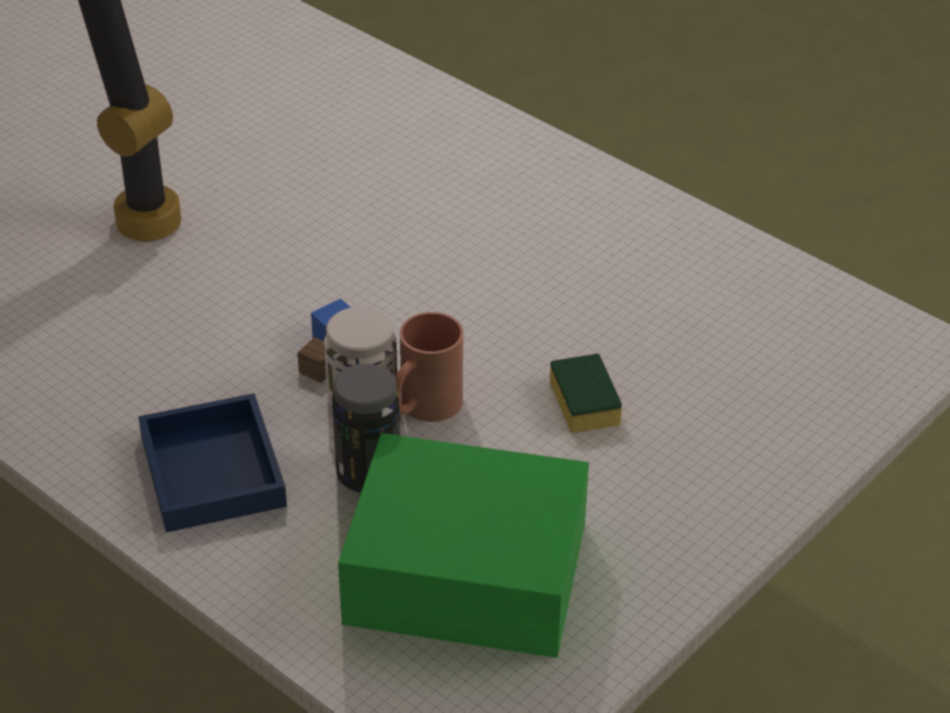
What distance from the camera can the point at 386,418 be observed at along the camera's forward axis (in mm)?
1879

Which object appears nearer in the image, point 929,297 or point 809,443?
point 809,443

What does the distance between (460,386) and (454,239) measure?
0.304 metres

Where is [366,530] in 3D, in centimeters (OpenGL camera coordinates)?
(-10.3, -16.6, -178.4)

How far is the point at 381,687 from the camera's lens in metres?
1.755

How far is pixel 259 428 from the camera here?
6.479 ft

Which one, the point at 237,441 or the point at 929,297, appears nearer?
the point at 237,441

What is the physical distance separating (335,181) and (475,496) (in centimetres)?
66.9

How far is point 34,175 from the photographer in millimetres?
2362

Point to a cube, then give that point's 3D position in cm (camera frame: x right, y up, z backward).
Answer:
(313,360), at (-17.8, -0.5, -205.7)

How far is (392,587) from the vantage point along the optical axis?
5.777ft

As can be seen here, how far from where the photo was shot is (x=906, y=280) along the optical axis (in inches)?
126.13

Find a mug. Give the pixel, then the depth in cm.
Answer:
[430, 366], 197.5 cm

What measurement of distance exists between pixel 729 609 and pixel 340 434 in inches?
16.79

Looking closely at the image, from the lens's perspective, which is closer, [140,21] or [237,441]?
[237,441]

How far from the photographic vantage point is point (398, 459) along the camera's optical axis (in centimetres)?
185.6

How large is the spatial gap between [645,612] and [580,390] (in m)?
0.292

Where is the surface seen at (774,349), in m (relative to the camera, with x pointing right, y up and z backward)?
(0.339, 0.008, -2.122)

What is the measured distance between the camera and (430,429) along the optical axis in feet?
6.624
